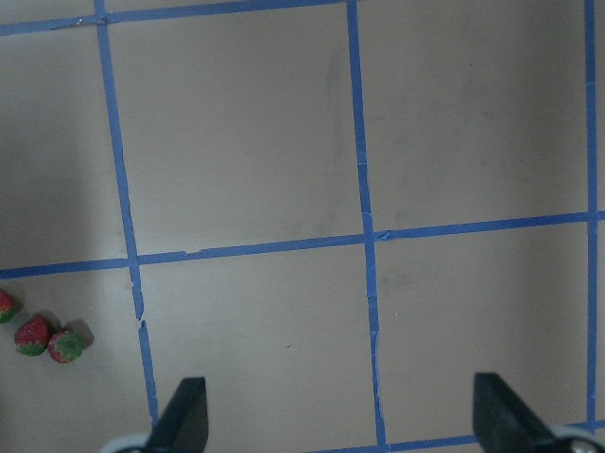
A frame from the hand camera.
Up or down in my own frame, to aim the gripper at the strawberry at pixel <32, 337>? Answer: down
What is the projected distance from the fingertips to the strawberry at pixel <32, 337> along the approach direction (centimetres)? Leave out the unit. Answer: 26.1
